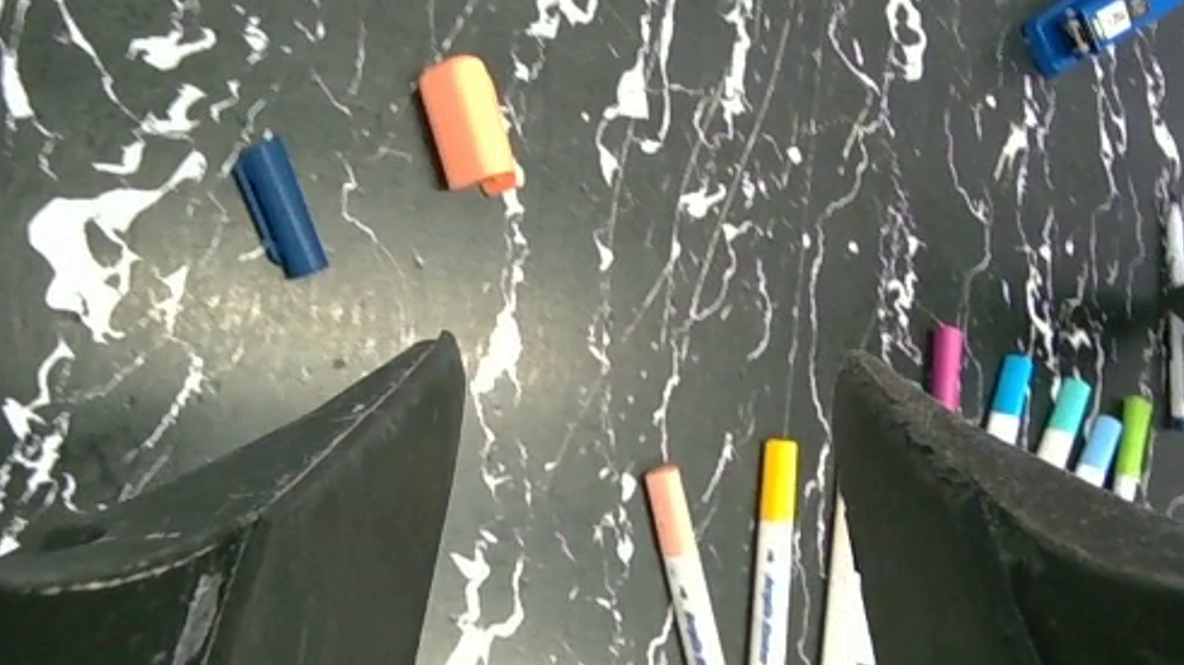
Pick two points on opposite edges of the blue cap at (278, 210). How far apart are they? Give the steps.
Physical span ≈ 4.2 cm
Opposite edges: (250, 143), (307, 276)
Span in pixels = √((307 - 250)² + (276 - 143)²) = 145 px
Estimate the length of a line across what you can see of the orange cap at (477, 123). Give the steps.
Physical span ≈ 2.4 cm
Opposite edges: (432, 138), (503, 116)
Span in pixels = √((503 - 432)² + (138 - 116)²) = 74 px
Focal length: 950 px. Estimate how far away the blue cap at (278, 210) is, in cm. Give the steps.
Depth = focal length · physical span / span in pixels = 950 · 4.2 / 145 = 27.5 cm
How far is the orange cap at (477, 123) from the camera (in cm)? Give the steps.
Depth = focal length · physical span / span in pixels = 950 · 2.4 / 74 = 30.8 cm
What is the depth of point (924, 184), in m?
0.437
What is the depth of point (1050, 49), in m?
0.487
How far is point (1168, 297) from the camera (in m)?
0.499
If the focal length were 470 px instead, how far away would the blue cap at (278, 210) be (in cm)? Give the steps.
Depth = focal length · physical span / span in pixels = 470 · 4.2 / 145 = 13.6 cm
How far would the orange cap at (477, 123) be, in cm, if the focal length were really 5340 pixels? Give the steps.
Depth = focal length · physical span / span in pixels = 5340 · 2.4 / 74 = 173.2 cm
